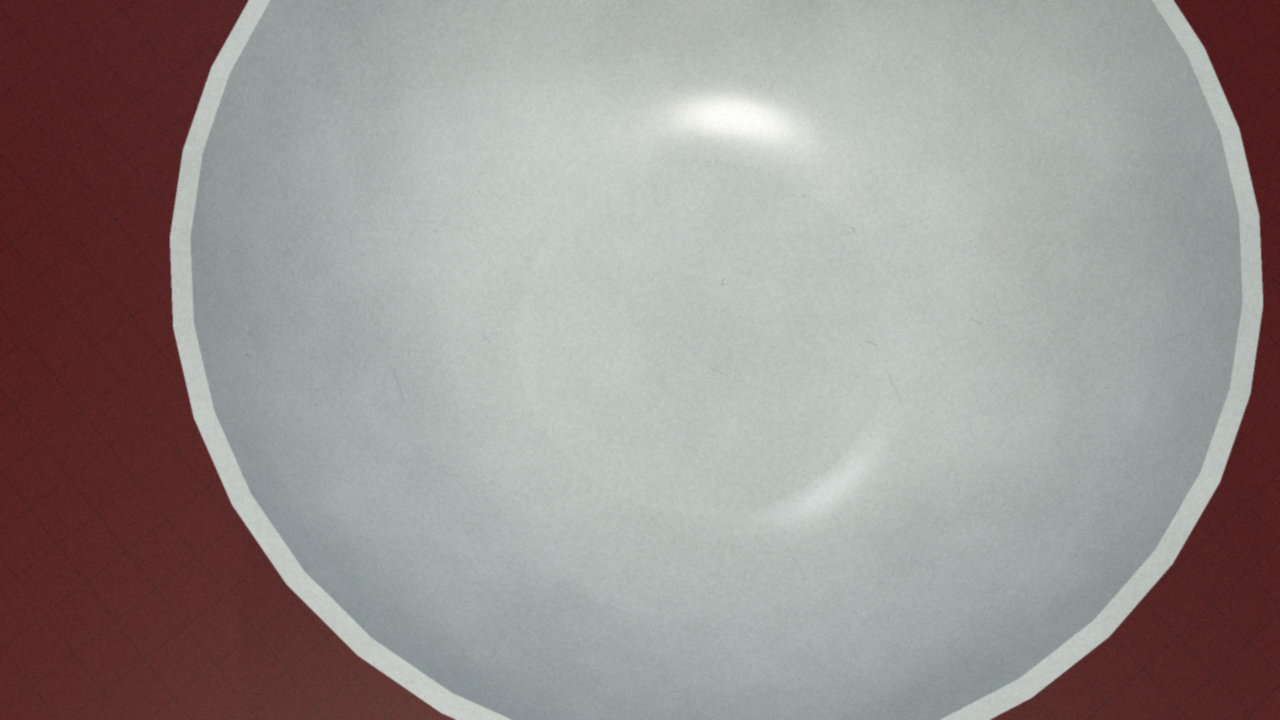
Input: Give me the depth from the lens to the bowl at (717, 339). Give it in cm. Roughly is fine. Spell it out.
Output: thirty-one centimetres
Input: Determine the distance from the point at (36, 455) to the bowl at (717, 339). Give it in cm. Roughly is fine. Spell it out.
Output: twelve centimetres
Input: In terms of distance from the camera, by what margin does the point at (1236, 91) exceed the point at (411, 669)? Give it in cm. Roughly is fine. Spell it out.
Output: nine centimetres
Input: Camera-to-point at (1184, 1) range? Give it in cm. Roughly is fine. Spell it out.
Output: thirty-three centimetres
